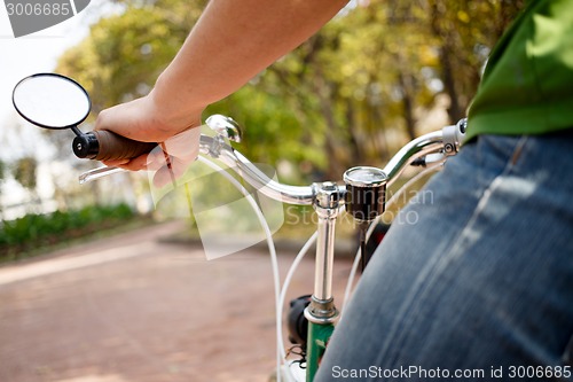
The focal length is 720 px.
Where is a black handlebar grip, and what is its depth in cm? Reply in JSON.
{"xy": [109, 146], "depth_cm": 80.2}
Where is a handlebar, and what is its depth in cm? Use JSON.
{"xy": [281, 191], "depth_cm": 90.1}
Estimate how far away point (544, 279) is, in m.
0.606
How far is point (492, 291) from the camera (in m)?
0.615
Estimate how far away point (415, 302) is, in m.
0.631
